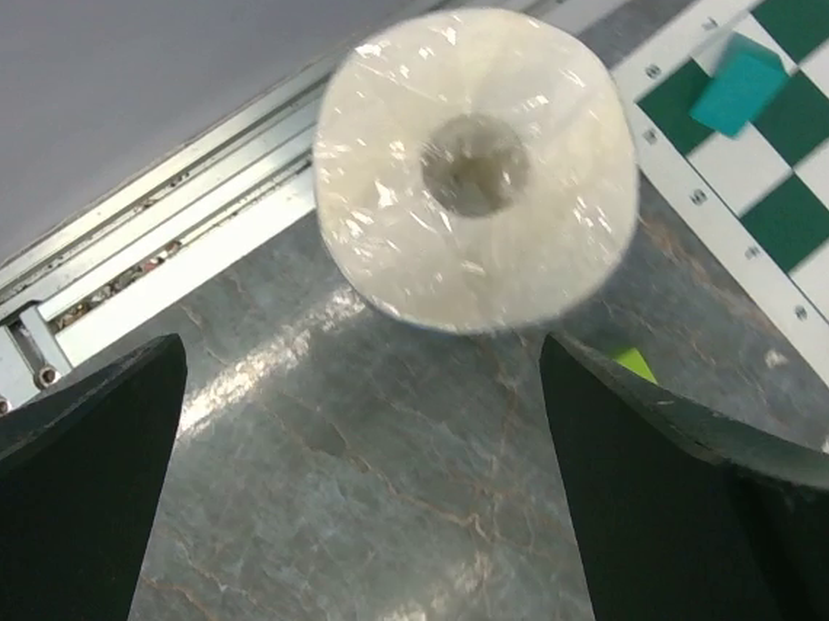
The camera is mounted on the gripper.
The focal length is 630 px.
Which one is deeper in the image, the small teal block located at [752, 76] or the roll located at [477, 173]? The small teal block
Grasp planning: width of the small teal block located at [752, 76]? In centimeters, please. 2.7 centimeters
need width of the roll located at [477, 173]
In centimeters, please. 10.4 centimeters
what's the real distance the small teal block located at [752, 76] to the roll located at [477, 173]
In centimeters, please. 17.5 centimeters
